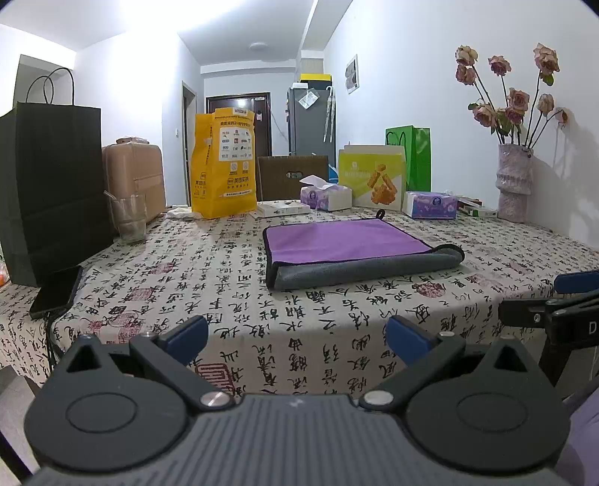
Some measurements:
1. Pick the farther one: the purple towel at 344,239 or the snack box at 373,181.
the snack box
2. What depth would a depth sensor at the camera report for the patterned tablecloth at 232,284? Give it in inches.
14.2 inches
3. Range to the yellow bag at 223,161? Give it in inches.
28.1 inches
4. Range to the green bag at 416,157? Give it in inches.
32.0 inches
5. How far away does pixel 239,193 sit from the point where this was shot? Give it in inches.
30.9 inches
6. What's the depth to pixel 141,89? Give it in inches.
94.8 inches
